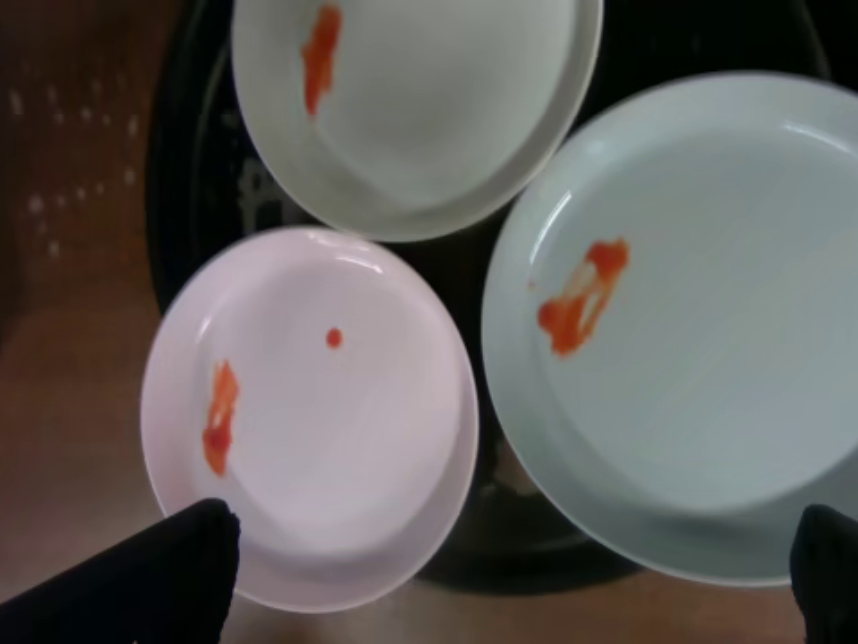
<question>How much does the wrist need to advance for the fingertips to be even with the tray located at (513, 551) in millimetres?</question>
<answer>In the gripper's forward direction, the gap from the tips to the tray located at (513, 551) measures 140 millimeters.</answer>
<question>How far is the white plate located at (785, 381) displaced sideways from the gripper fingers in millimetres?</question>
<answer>Relative to the jaws, the side-to-side position of the white plate located at (785, 381) is 107 millimeters right.</answer>
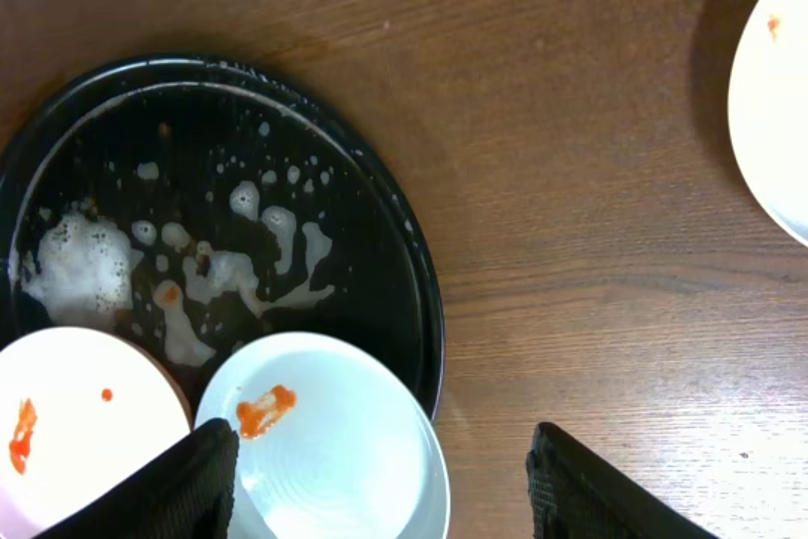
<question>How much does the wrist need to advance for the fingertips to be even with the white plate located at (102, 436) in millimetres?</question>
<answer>In the gripper's forward direction, the gap from the tips to the white plate located at (102, 436) measures 218 millimeters.</answer>
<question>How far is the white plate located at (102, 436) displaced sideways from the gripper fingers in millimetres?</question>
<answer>Relative to the jaws, the side-to-side position of the white plate located at (102, 436) is 220 millimeters left.</answer>
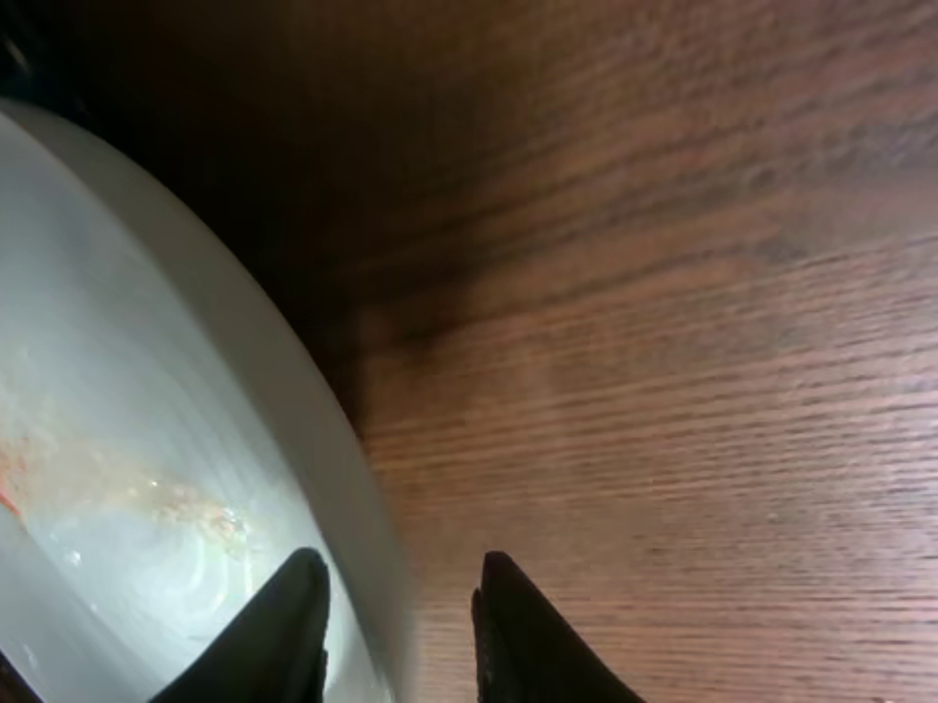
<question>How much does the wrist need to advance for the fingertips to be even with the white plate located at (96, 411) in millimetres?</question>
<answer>In the gripper's forward direction, the gap from the tips to the white plate located at (96, 411) measures 51 millimeters.</answer>
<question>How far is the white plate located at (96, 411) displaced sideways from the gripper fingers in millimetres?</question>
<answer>Relative to the jaws, the side-to-side position of the white plate located at (96, 411) is 68 millimeters left.</answer>
